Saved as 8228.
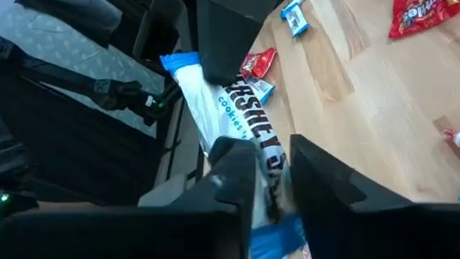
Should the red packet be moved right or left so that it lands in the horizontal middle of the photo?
left

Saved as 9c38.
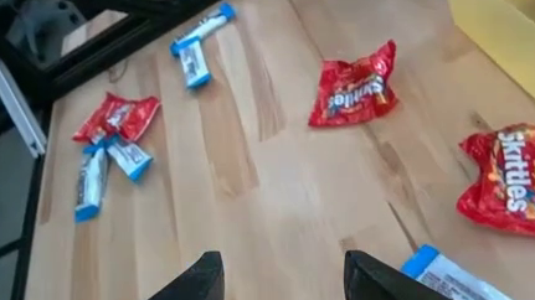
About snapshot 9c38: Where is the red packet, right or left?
right

